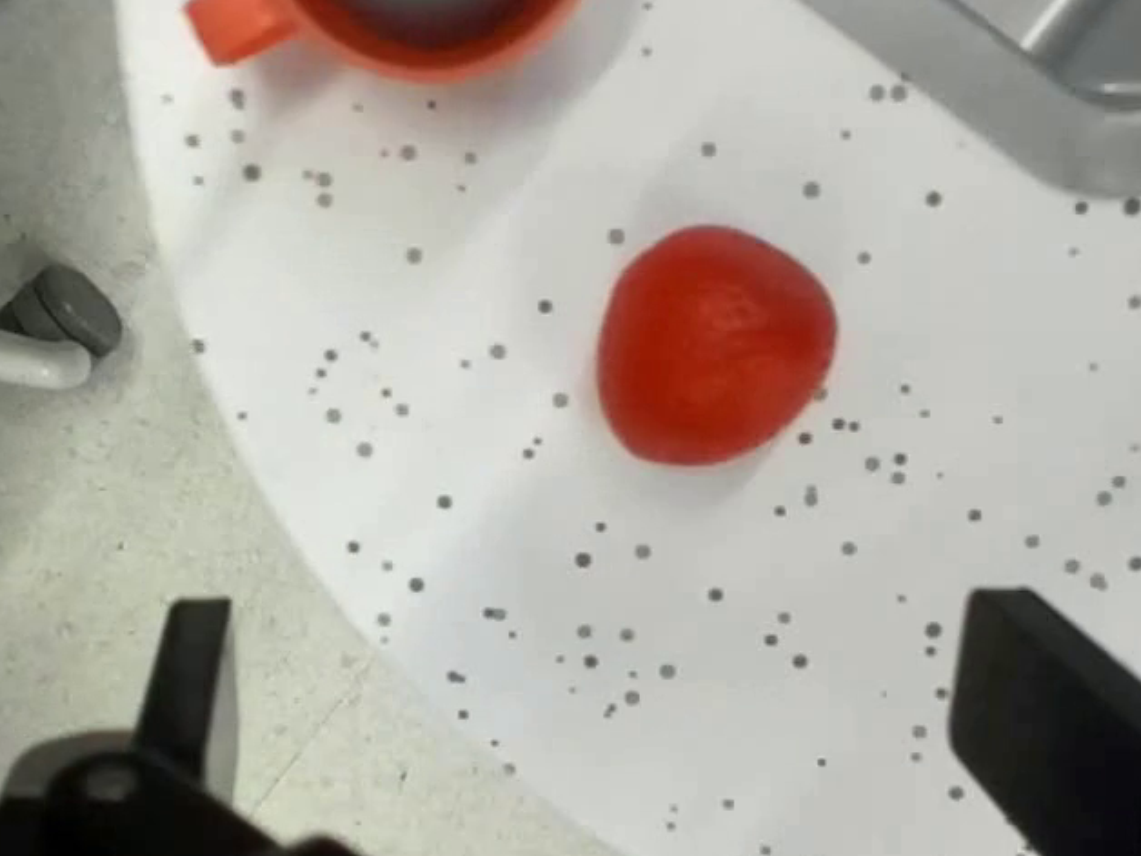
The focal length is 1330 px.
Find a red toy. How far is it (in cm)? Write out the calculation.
Location: (714, 349)
Opposite edges: (684, 465), (747, 232)
Span in the image = √((747 − 684)² + (465 − 232)²) = 241 px
Real span ≈ 4.5 cm
Distance = focal length × real span ÷ span in the image = 1330 × 4.5 ÷ 241 = 24.8 cm
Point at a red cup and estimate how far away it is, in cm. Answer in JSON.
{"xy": [422, 59], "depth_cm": 22.0}
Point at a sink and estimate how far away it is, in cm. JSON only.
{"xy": [1123, 149], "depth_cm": 24.6}
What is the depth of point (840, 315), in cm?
26.3
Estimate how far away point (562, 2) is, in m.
0.216
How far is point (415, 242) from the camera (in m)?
0.269
